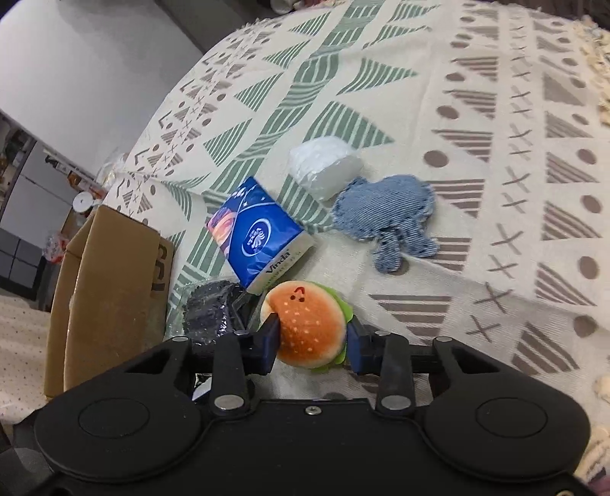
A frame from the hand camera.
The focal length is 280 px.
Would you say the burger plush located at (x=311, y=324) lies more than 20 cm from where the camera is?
No
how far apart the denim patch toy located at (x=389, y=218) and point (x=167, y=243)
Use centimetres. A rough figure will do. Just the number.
22
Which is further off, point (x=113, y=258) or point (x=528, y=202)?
point (x=113, y=258)
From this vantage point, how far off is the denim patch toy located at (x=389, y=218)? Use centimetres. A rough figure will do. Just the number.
16
